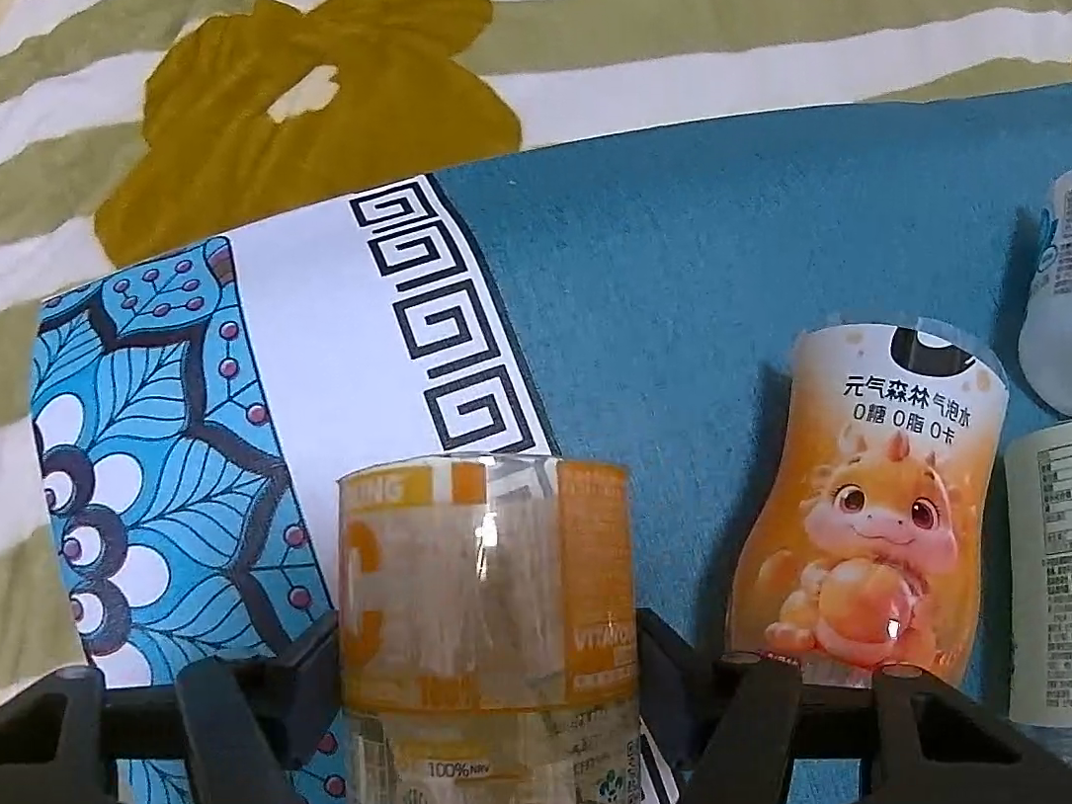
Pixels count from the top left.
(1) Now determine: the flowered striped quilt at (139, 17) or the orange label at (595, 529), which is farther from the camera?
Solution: Looks like the flowered striped quilt.
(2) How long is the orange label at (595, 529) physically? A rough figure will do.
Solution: 4 centimeters, roughly.
